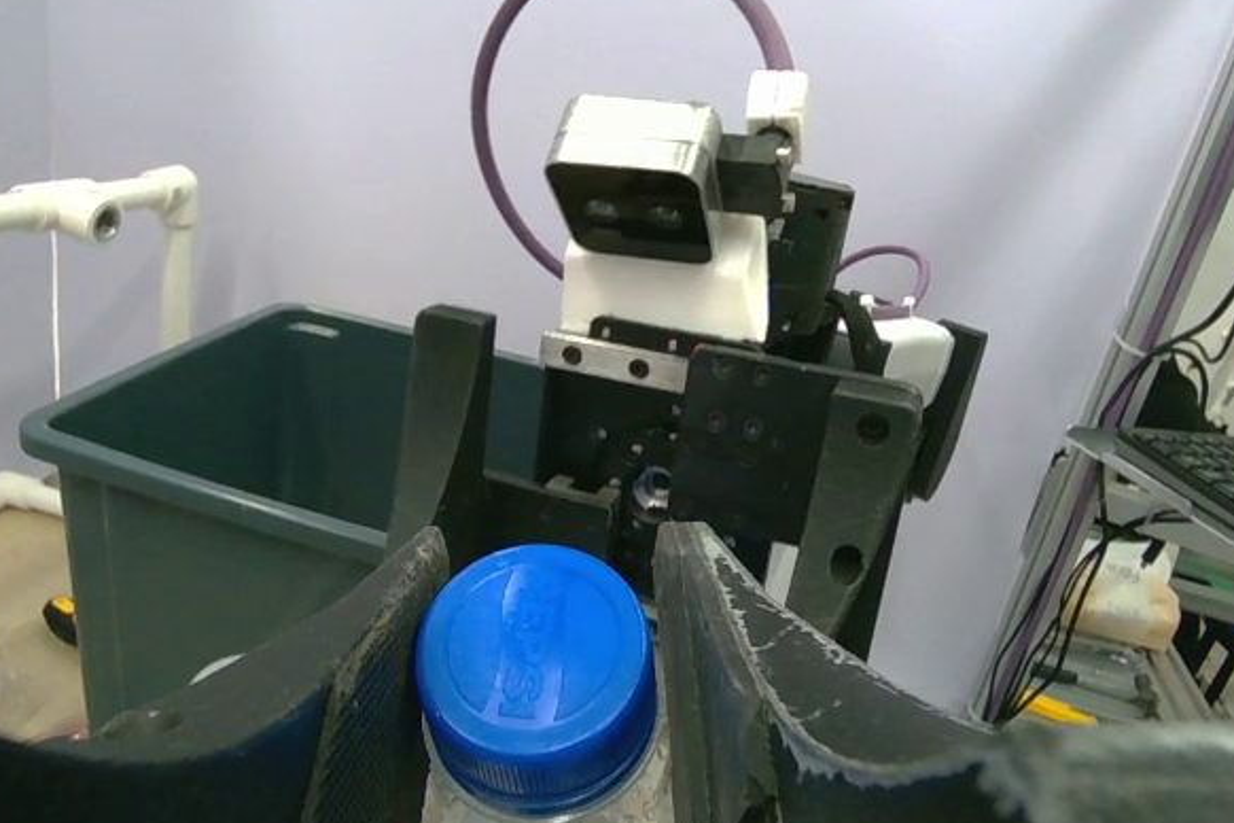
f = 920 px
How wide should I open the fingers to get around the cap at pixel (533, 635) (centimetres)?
around 2.8 centimetres
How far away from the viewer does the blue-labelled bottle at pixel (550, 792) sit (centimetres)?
around 10.6 centimetres
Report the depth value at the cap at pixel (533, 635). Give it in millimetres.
around 113 millimetres
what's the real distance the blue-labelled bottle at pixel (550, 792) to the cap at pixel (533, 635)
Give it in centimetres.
around 1.8 centimetres
